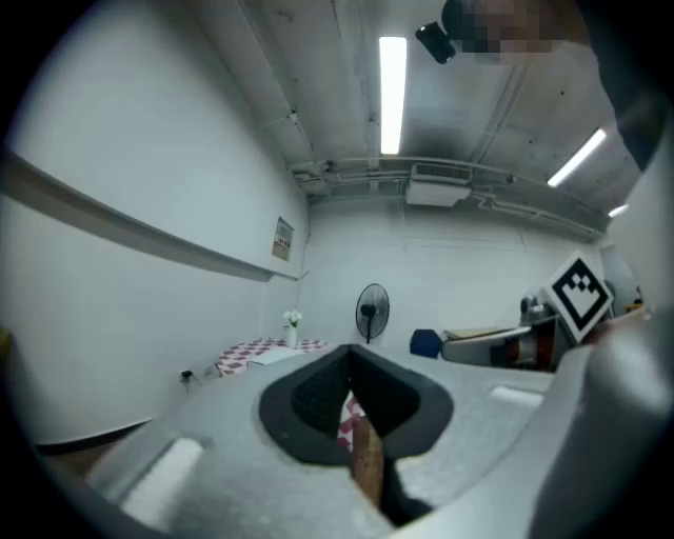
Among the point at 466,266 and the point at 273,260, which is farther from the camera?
the point at 466,266

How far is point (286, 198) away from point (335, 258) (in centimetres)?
121.5

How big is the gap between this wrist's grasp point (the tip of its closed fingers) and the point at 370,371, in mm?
30

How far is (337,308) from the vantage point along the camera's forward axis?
2459 mm

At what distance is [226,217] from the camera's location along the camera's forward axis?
1202 millimetres

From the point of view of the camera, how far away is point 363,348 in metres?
0.10

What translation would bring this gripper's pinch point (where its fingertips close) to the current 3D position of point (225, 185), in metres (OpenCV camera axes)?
(-1.055, -0.773, 1.025)

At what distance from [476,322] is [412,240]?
1710 mm

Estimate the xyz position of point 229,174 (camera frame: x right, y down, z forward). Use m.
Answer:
(-1.041, -0.841, 1.140)

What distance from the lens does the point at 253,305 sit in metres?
1.77

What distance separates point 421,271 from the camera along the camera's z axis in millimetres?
2362

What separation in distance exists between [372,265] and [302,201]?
5.390 feet

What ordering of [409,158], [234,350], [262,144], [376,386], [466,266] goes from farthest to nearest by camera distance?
[466,266]
[409,158]
[262,144]
[234,350]
[376,386]

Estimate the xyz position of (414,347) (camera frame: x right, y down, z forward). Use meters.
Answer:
(0.900, 1.039, 1.792)

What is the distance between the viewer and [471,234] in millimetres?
2314

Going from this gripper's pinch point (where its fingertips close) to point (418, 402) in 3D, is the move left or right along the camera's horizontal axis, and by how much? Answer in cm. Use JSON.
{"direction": "right", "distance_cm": 2.1}

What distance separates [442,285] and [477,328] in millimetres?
931

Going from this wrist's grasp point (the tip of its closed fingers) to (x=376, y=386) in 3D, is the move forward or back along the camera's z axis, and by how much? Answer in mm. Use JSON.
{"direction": "back", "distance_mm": 35}

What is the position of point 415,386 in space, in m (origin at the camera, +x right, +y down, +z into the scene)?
(0.030, 0.050, 0.053)

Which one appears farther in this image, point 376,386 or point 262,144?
point 262,144

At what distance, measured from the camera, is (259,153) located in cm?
146.8

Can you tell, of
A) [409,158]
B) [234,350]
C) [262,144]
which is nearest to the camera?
[234,350]

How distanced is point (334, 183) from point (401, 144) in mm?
1221

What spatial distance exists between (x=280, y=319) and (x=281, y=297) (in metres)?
0.33

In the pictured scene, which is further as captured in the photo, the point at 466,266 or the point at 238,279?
the point at 466,266

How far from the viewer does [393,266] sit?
246.0cm

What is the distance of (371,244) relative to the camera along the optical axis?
2.60 meters
